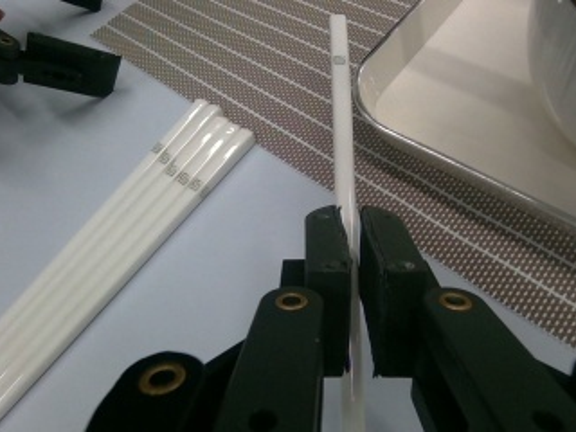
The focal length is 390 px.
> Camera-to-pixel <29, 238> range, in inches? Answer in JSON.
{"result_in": 7.2}
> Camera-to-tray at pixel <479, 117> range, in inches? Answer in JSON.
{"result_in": 6.2}
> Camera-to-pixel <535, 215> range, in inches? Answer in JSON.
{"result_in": 5.1}
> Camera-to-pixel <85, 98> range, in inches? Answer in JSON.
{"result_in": 8.7}
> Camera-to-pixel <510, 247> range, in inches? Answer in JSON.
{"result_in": 5.2}
